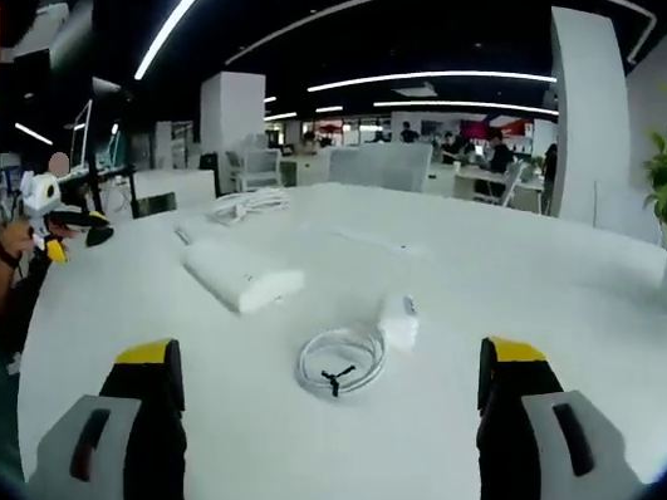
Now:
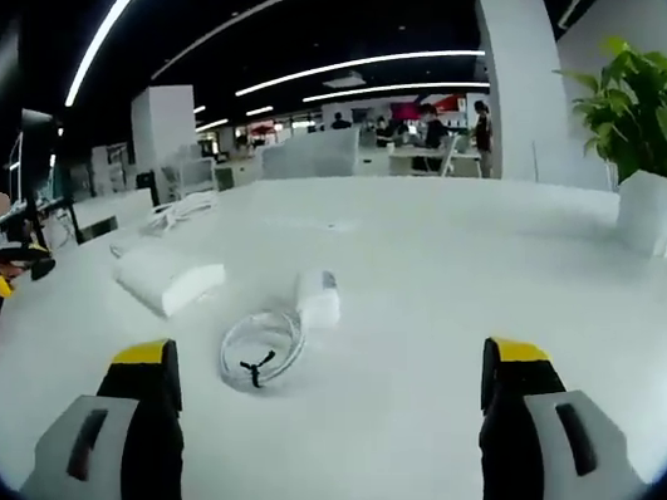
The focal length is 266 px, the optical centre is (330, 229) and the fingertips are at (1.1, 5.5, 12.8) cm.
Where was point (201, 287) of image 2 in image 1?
[279, 291]
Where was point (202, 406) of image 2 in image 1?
[277, 409]
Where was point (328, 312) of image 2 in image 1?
[405, 335]
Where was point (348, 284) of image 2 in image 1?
[425, 311]
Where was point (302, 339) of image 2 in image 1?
[383, 358]
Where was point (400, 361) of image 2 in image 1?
[463, 390]
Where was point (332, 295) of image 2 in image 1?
[412, 321]
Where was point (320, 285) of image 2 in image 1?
[402, 310]
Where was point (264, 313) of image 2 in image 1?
[345, 328]
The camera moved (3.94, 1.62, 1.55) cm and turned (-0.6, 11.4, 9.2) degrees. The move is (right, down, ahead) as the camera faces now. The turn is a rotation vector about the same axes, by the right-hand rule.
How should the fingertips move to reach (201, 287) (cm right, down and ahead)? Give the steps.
Match in image 1: (279, 291)
Lens distortion: too large to triangulate
Depth by eye ~ 26.6 cm
Right of the camera ~ -14.4 cm
Down from the camera ~ 6.4 cm
Offset = (right, down, depth) - fingertips = (-14.4, 6.4, 26.6) - (1.1, 5.5, 12.8) = (-15.5, 0.9, 13.8) cm
Between the fingers? no
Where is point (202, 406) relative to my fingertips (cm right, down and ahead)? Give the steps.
Match in image 1: (277, 409)
Lens distortion: too large to triangulate
Depth by eye ~ 13.3 cm
Right of the camera ~ -8.5 cm
Down from the camera ~ 11.8 cm
Offset = (right, down, depth) - fingertips = (-8.5, 11.8, 13.3) - (1.1, 5.5, 12.8) = (-9.6, 6.3, 0.5) cm
Between the fingers? no
